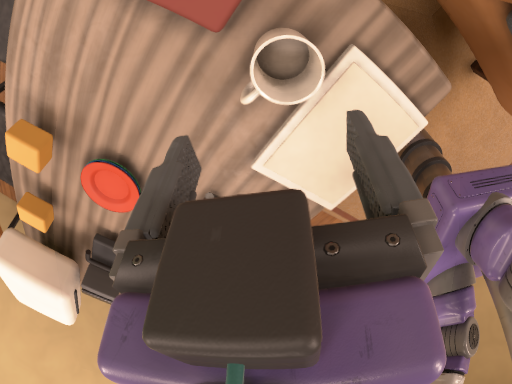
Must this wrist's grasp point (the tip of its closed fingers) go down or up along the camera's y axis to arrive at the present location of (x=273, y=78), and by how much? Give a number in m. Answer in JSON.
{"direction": "up", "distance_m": 0.141}

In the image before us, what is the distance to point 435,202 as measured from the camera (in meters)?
0.413

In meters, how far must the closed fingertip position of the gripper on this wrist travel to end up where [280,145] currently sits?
0.290

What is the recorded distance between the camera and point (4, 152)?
30.26 inches

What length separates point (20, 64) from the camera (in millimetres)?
319

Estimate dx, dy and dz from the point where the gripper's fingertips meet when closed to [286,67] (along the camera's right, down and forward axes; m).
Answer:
(0.038, -0.155, 0.202)

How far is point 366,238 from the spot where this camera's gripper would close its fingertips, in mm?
101

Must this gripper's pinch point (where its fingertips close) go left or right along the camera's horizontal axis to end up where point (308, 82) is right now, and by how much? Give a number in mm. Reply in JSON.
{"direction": "right", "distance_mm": 63}

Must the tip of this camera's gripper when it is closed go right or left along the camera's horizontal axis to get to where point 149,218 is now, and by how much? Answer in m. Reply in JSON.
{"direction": "left", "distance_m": 0.054}

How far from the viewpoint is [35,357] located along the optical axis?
1179 mm

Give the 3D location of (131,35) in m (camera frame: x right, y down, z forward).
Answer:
(-0.193, -0.243, 0.320)

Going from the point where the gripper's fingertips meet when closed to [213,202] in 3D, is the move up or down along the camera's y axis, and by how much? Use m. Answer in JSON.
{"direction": "down", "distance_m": 0.034}

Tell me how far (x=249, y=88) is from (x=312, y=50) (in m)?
0.107

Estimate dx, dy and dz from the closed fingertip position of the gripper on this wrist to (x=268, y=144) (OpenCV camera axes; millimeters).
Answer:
(14, -51, 292)

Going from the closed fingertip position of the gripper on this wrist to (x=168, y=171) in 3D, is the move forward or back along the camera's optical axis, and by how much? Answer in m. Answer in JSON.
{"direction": "back", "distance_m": 0.027}

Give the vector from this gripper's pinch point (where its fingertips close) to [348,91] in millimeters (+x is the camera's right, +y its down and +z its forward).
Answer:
(135, -123, 208)

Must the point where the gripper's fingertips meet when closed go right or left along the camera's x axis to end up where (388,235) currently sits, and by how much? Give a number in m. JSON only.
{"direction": "right", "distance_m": 0.030}

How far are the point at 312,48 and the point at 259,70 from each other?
95mm

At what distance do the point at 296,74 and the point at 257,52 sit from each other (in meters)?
0.116

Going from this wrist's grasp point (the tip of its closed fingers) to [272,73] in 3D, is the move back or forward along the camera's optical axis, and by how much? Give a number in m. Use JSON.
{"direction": "forward", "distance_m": 0.210}
